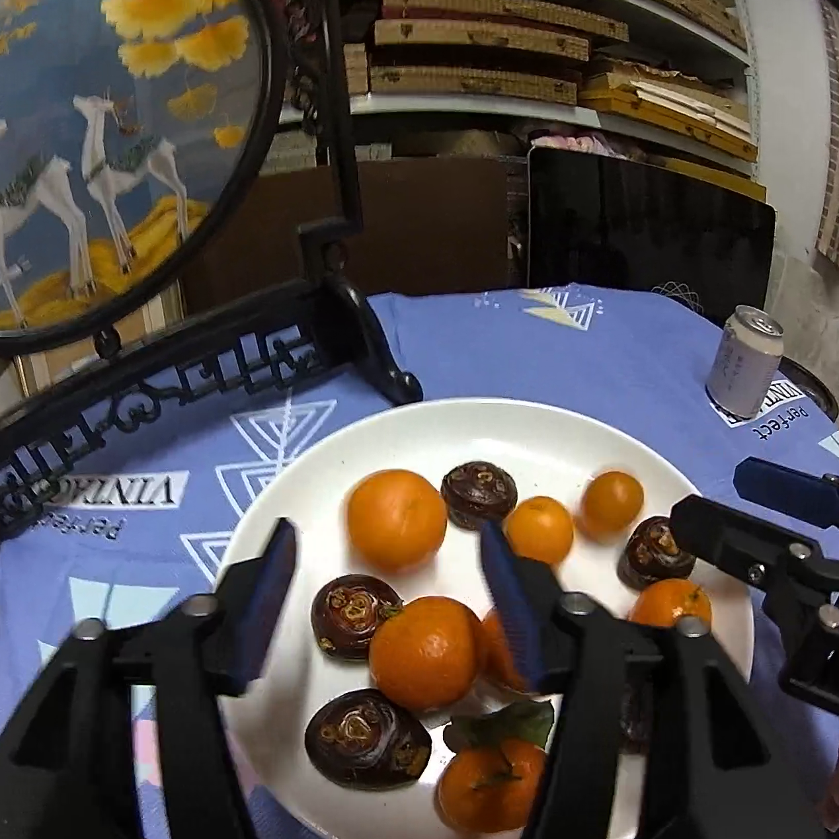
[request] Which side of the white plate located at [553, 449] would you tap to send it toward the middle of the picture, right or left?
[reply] right
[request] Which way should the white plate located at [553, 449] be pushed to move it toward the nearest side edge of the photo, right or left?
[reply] right
